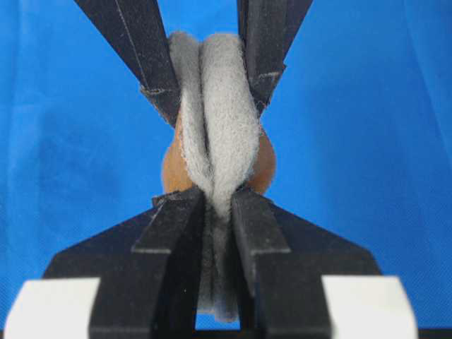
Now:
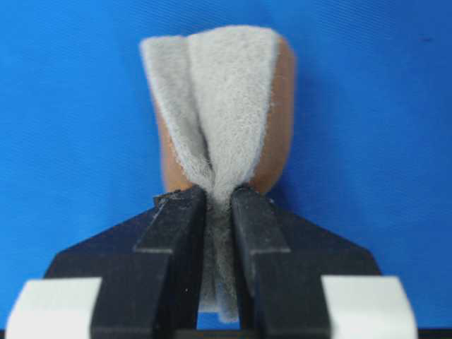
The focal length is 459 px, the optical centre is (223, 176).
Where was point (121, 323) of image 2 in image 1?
on the gripper
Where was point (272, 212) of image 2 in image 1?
on the gripper
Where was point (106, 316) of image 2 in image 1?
on the gripper
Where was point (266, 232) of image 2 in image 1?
on the gripper
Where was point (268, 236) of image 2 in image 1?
on the gripper
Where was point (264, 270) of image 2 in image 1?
on the gripper
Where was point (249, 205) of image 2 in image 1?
on the gripper
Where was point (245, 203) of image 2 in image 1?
on the gripper
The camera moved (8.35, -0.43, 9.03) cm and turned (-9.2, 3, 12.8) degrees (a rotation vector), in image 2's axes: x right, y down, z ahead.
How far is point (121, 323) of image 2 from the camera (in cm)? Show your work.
Same point in image 1: it moves with the camera, so can't triangulate
Estimated depth ~ 6.5 cm
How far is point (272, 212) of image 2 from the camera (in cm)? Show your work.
Same point in image 1: it moves with the camera, so can't triangulate
Estimated depth ~ 10.9 cm
